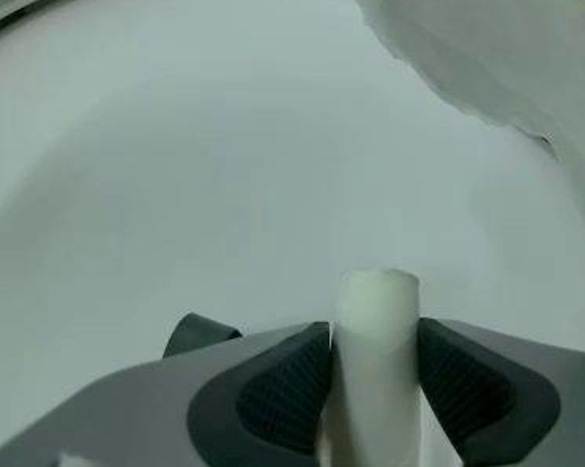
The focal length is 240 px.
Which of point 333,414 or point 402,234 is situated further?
point 402,234

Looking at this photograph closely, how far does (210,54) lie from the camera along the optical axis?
1.181ft

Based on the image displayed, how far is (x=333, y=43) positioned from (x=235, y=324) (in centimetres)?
60.5

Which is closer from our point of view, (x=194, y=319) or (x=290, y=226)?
(x=194, y=319)

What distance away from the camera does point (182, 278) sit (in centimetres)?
19.1

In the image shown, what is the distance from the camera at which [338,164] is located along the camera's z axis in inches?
10.49

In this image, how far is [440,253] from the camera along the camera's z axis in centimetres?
22.2

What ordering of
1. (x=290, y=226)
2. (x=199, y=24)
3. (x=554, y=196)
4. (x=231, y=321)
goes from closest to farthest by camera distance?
(x=231, y=321), (x=290, y=226), (x=554, y=196), (x=199, y=24)

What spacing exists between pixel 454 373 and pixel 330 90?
1.314 ft

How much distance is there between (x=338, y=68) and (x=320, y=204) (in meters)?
0.34

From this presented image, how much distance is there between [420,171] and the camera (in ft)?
0.92

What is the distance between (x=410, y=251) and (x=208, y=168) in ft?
0.72

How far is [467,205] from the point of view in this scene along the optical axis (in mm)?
262

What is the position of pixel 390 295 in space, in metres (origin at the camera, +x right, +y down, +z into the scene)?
(0.039, 0.027, 0.093)

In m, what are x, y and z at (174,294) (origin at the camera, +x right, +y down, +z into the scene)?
(-0.090, 0.046, 0.185)

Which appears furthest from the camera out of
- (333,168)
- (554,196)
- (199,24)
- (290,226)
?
(199,24)

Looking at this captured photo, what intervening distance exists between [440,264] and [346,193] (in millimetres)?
128

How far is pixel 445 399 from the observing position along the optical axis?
0.07m

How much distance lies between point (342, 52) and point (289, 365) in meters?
0.59

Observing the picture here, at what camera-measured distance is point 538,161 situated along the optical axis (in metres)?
0.36

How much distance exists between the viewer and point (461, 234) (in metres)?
0.24

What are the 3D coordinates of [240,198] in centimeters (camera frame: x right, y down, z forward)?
(-4.9, -3.2, 23.1)

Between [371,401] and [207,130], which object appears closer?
[371,401]
